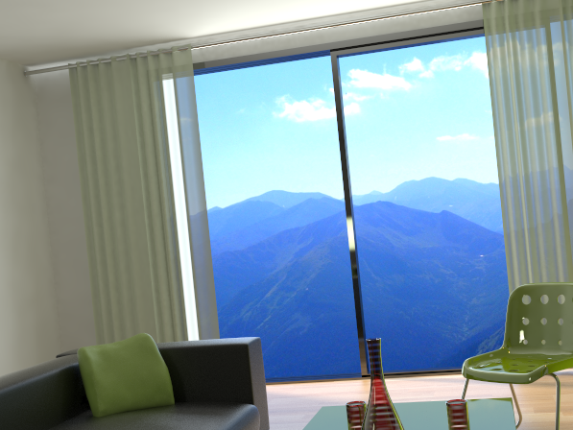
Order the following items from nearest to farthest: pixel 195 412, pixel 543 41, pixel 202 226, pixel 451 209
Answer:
pixel 195 412 → pixel 543 41 → pixel 202 226 → pixel 451 209

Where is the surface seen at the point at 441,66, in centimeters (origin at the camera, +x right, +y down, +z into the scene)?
(220, -211, 1222)

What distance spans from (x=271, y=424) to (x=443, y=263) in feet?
24.9

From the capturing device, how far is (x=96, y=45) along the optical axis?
6302 millimetres

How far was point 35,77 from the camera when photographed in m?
6.83

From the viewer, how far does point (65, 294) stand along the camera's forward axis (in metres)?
6.77

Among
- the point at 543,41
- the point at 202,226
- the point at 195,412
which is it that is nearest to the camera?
the point at 195,412

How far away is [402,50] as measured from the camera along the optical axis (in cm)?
1234

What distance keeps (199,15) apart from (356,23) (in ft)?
3.73

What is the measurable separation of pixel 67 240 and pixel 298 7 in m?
2.61

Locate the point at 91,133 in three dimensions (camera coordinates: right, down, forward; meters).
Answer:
(-1.51, -0.63, 6.61)

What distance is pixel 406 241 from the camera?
1231 cm

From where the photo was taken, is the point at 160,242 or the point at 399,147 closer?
the point at 160,242

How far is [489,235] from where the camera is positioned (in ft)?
39.5

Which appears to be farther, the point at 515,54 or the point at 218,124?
the point at 218,124

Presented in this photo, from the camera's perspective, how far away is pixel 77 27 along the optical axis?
575 cm

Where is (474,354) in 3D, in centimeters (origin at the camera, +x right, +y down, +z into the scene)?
(268, 199, 1210)

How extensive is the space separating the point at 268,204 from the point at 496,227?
3.27 meters

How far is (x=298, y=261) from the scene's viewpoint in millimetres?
12457

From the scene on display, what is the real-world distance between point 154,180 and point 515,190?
265cm

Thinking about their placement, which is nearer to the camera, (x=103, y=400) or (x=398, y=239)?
(x=103, y=400)

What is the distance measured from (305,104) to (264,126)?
68cm

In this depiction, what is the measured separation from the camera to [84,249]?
22.1ft
